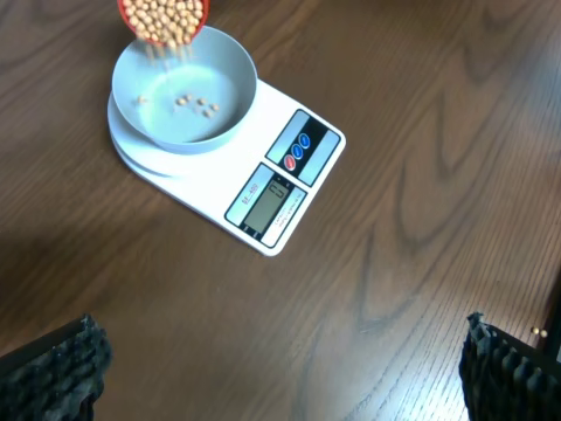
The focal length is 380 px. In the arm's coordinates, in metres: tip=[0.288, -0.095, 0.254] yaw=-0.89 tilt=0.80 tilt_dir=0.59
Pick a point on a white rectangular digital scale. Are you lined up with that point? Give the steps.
White rectangular digital scale: at (250, 183)
Where the gripper would land, going straight down: (258, 345)
Error right in the picture ~ -0.014 m
Error up in the picture ~ 0.146 m
Picture right, in the arm's axes = (cos(yaw), sin(yaw)) = (cos(-0.89), sin(-0.89)) = (0.629, -0.777)
Picture up, in the arm's axes = (-sin(yaw), cos(yaw)) = (0.777, 0.629)
Move = error right * picture right + error up * picture up = -0.014 * (0.629, -0.777) + 0.146 * (0.777, 0.629) = (0.105, 0.103) m
New position = tip + move = (0.288, -0.095) + (0.105, 0.103) = (0.393, 0.008) m
Distance to move = sqrt(0.105**2 + 0.103**2) = 0.147 m
Lined up (within 0.02 m)? 0.147 >= 0.02, so no
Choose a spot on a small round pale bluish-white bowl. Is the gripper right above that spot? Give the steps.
Small round pale bluish-white bowl: at (210, 71)
Where the gripper would land, going straight down: (258, 345)
Error right in the picture ~ -0.057 m
Error up in the picture ~ 0.249 m
Picture right, in the arm's axes = (cos(yaw), sin(yaw)) = (cos(-0.89), sin(-0.89)) = (0.629, -0.777)
Picture up, in the arm's axes = (-sin(yaw), cos(yaw)) = (0.777, 0.629)
Move = error right * picture right + error up * picture up = -0.057 * (0.629, -0.777) + 0.249 * (0.777, 0.629) = (0.158, 0.201) m
New position = tip + move = (0.288, -0.095) + (0.158, 0.201) = (0.446, 0.106) m
Distance to move = sqrt(0.158**2 + 0.201**2) = 0.256 m
Lined up (within 0.02 m)? 0.256 >= 0.02, so no
